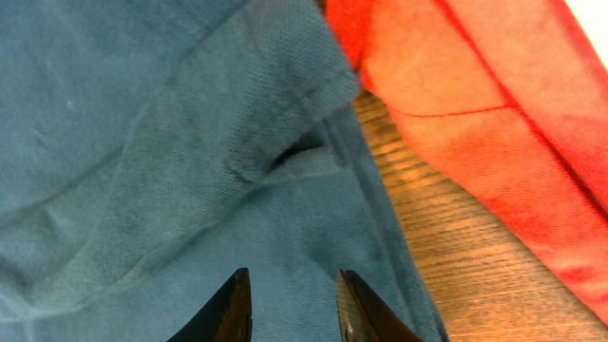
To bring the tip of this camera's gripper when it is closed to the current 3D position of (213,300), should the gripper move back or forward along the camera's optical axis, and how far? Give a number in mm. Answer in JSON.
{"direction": "back", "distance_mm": 24}

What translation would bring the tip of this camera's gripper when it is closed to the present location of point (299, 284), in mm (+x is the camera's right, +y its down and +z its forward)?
(0, 17, 45)

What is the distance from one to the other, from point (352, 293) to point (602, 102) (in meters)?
0.074

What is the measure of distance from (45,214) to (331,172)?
0.146m

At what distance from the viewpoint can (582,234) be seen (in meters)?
0.083

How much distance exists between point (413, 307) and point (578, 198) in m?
0.065

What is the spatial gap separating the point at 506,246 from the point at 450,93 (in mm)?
62

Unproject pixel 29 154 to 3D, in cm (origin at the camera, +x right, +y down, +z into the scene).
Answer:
(-13.1, -0.8, 14.7)

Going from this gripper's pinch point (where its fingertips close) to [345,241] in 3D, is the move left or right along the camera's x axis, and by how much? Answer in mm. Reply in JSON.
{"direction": "right", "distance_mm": 18}

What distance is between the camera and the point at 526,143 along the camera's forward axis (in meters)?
0.081

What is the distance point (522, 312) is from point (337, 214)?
0.076 meters

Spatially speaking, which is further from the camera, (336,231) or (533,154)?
(336,231)

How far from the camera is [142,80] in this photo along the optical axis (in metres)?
0.130

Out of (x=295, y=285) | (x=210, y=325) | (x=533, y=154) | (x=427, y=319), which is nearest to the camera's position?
(x=210, y=325)

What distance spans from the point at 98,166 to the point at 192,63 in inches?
2.81

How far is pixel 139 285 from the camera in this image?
163 millimetres

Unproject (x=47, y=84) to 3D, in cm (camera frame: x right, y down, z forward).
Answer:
(-11.3, -3.8, 13.6)

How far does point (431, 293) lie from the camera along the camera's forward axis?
11.8cm

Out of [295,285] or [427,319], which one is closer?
[427,319]

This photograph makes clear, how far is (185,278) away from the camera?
0.157m

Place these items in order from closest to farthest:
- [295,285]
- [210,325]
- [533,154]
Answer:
1. [210,325]
2. [533,154]
3. [295,285]

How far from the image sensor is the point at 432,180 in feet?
0.352

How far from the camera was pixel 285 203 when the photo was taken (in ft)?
0.432

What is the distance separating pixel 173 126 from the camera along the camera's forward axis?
0.115 m

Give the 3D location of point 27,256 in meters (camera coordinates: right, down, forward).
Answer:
(-0.144, 0.045, 0.160)

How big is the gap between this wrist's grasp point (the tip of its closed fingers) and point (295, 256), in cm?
4.2

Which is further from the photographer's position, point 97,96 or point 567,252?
point 97,96
